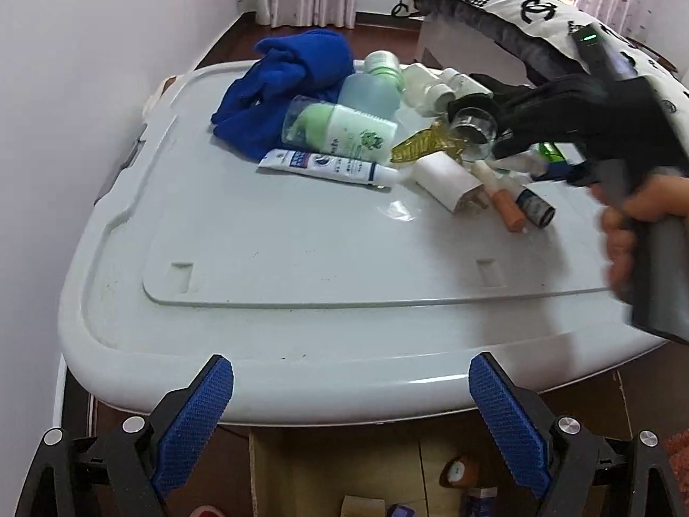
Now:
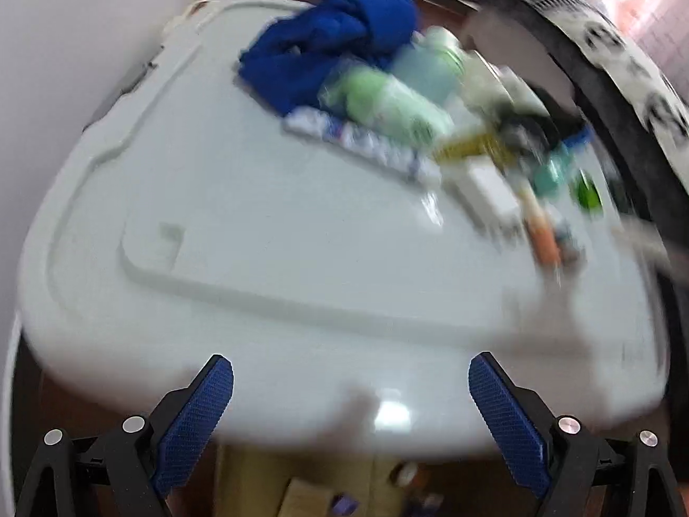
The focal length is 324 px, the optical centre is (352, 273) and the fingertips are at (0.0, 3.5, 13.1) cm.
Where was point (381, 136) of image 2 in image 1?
[340, 156]
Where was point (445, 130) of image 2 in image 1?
[395, 136]
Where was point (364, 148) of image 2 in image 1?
[328, 169]
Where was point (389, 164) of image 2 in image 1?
[352, 177]
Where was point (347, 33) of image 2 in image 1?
[291, 79]
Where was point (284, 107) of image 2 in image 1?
[257, 154]
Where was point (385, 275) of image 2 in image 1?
[364, 266]
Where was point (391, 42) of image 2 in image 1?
[329, 76]
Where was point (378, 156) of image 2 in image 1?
[340, 173]
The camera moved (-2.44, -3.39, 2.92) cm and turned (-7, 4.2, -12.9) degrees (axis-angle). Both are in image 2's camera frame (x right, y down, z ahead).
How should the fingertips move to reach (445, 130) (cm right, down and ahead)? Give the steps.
Match in image 1: (395, 136)
Lens distortion: too large to triangulate
Depth by eye ≈ 21.1 cm
Right of the camera ≈ 6.7 cm
Down from the camera ≈ -10.3 cm
From the fingertips = (right, down, depth) − fingertips = (6.7, -10.3, 21.1) − (0.0, 3.5, 13.1) = (6.7, -13.8, 8.0) cm
Is that point where the fingertips would close? no
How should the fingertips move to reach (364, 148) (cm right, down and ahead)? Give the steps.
Match in image 1: (328, 169)
Lens distortion: small
Corrected for the turn = (328, 169) rotated by (7, -4.2, 12.9) degrees = (332, 117)
Parallax in x = 332 − 364 = -32 px
Pixels from centre = 332 − 352 = -20 px
Depth = (focal length × move right − pixels from centre × move ahead) / parallax = (324 × (-2.44) − (-20) × 2.92) / (-32) = (-790.56 − (-58.4)) / (-32) = -732.16 / (-32) = 22.9 cm
Right of the camera ≈ 0.9 cm
Down from the camera ≈ -9.3 cm
From the fingertips = (right, down, depth) − fingertips = (0.9, -9.3, 22.9) − (0.0, 3.5, 13.1) = (0.9, -12.8, 9.8) cm
Is that point where the fingertips would close? no
